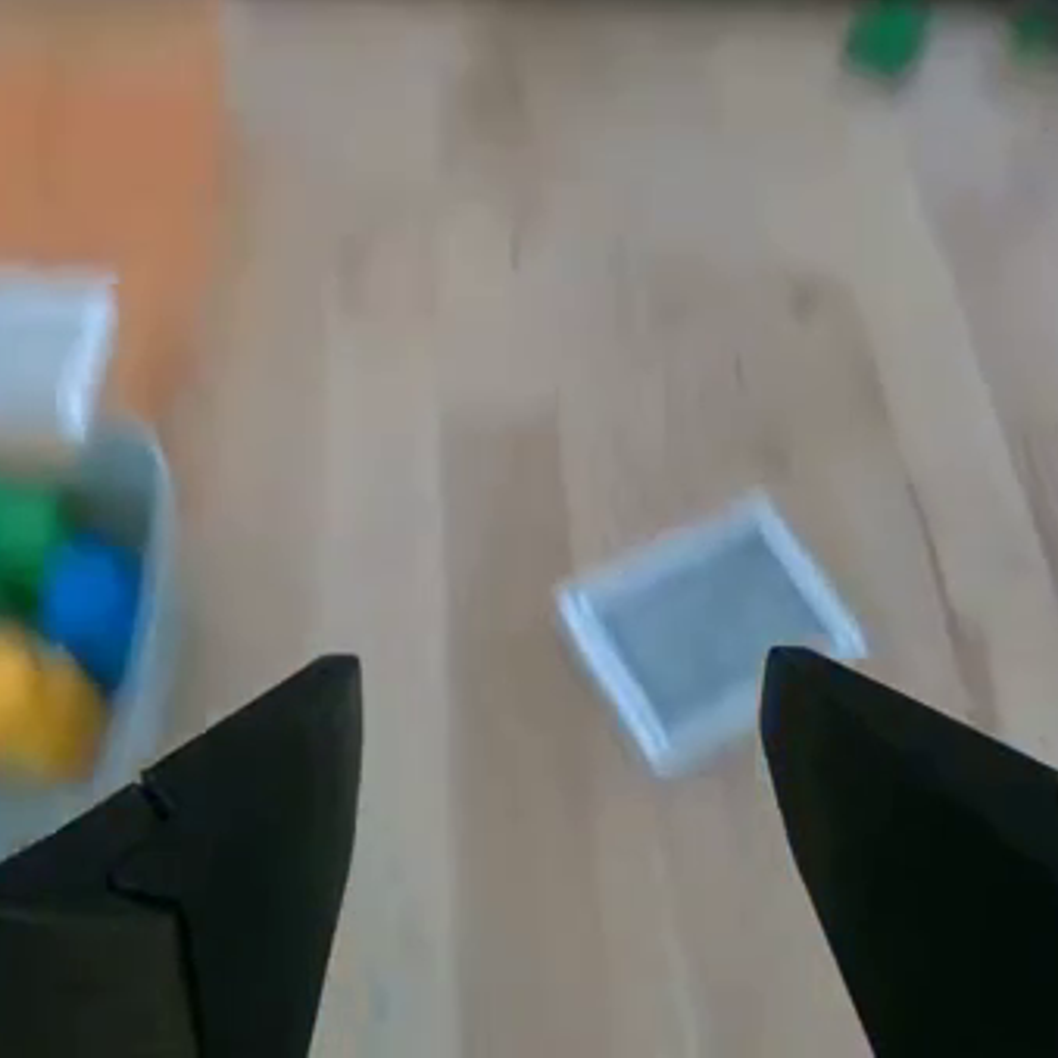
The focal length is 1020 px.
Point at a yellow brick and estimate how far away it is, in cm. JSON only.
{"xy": [23, 713], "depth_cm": 28.5}
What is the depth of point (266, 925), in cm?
7.4
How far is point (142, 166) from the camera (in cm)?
45.6
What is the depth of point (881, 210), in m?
0.47
